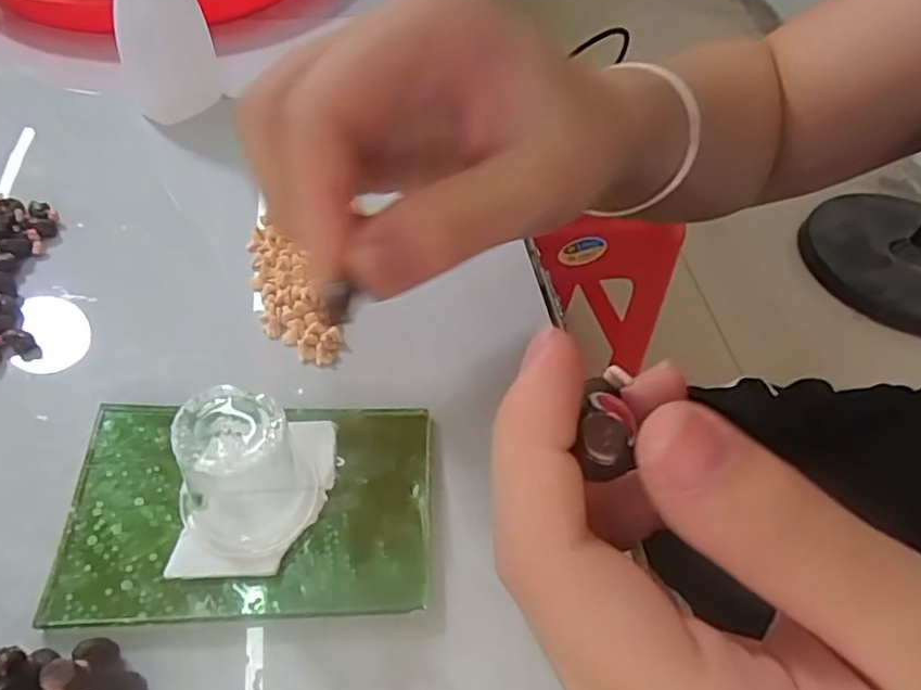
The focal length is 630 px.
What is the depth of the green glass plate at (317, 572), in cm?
18.5
